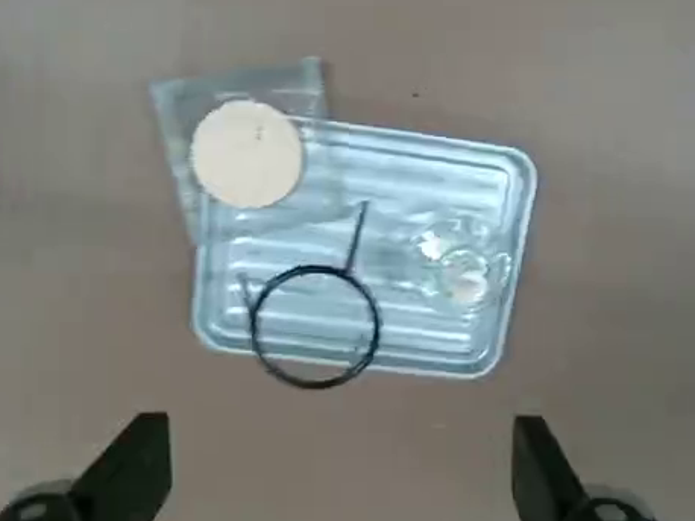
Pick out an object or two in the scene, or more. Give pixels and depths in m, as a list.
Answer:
- ribbed metal tray (487,187): 0.471 m
- tripod (313,324): 0.501 m
- alcohol lamp (452,260): 0.487 m

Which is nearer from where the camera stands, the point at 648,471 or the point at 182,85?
the point at 182,85

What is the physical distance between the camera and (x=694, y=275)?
493 mm

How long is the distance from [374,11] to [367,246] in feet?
0.602

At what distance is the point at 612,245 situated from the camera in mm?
485

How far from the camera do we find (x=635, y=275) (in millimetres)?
493

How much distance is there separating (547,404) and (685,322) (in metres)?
0.141

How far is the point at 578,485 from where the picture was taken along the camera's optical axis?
108 millimetres

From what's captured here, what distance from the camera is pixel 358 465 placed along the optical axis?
21.21 inches

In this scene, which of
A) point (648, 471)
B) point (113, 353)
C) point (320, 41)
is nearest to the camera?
point (320, 41)

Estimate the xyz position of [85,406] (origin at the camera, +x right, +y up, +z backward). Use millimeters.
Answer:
(-225, -125, -522)

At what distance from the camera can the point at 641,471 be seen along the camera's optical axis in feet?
1.781

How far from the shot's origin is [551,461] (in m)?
0.114

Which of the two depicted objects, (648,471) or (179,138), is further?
(648,471)

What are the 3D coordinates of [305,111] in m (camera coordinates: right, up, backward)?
(-0.032, 0.116, -0.456)

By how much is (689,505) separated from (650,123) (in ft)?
1.199

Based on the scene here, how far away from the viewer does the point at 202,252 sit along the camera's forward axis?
47.7cm

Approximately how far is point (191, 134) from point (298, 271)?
0.448 feet
